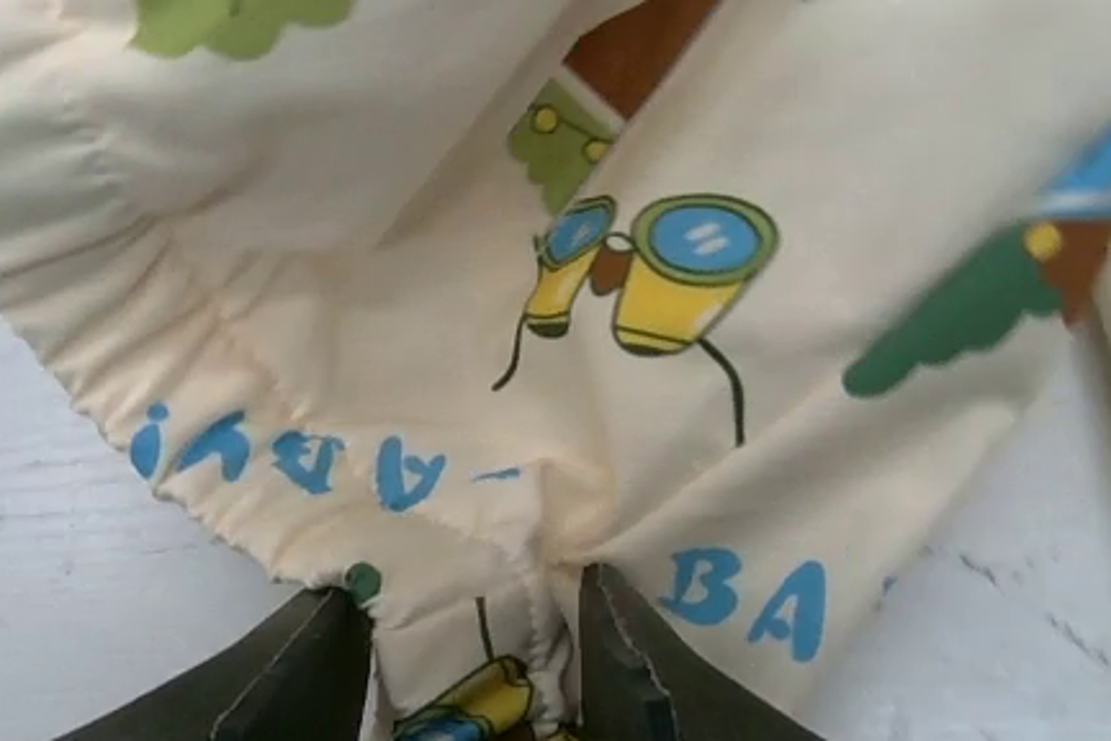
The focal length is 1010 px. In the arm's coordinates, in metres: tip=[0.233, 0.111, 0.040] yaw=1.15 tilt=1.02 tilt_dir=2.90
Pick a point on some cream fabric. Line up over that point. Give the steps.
Cream fabric: at (474, 294)
Where the gripper would land: (475, 590)
Offset right in the picture ≈ -0.002 m
Offset up in the picture ≈ 0.047 m
Picture right, in the arm's axes = (cos(yaw), sin(yaw)) = (cos(1.15), sin(1.15)) = (0.408, 0.913)
Picture up, in the arm's axes = (-sin(yaw), cos(yaw)) = (-0.913, 0.408)
Move = offset right * picture right + offset up * picture up = -0.002 * (0.408, 0.913) + 0.047 * (-0.913, 0.408) = (-0.044, 0.017) m
Goal = tip + move = (0.233, 0.111) + (-0.044, 0.017) = (0.189, 0.128) m
Distance to move = sqrt((-0.044)^2 + 0.017^2) = 0.047 m
Lined up before the move (within 0.02 m)? 0.047 >= 0.02, so no
